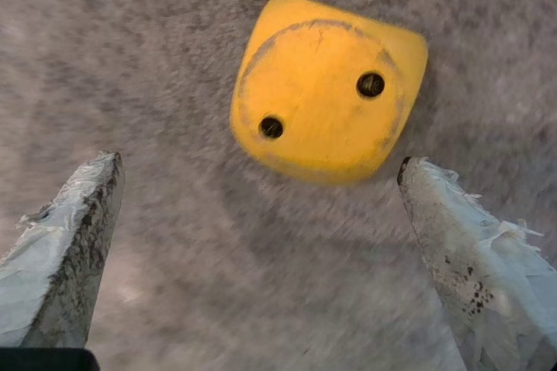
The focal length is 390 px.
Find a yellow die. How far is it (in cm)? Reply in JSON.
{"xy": [332, 68], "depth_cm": 10.7}
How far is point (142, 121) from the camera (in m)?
0.182
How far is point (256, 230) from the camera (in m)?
0.189
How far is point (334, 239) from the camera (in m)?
0.180
